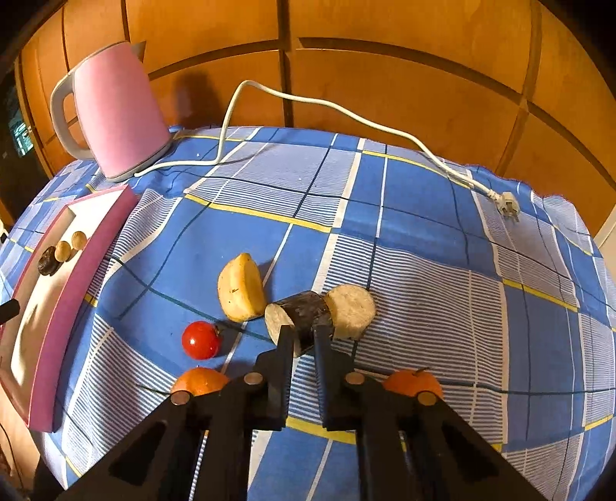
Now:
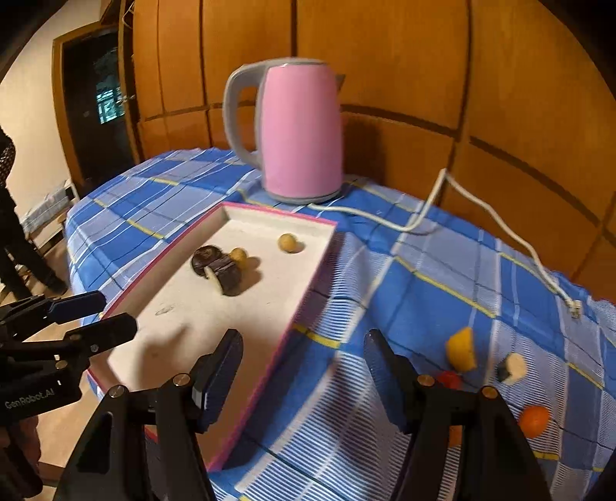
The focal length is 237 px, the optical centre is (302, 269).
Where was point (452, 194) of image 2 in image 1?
[297, 108]
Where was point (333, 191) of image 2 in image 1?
[153, 153]
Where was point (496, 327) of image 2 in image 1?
[333, 243]
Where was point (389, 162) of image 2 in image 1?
[223, 102]
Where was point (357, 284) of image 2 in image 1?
[127, 239]
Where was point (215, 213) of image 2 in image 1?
[63, 214]
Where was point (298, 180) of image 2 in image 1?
[117, 157]
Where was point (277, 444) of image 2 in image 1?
[70, 407]
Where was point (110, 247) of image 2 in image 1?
[13, 276]
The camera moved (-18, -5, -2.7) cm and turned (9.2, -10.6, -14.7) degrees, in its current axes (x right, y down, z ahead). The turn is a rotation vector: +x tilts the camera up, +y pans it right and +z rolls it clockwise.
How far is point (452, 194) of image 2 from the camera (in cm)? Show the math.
Same point in image 1: (297, 108)
Lens distortion: too large to triangulate
Depth by eye ≈ 38.3 cm
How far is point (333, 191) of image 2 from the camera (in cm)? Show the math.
Same point in image 1: (153, 153)
Lens distortion: too large to triangulate
Depth by eye ≈ 38.0 cm
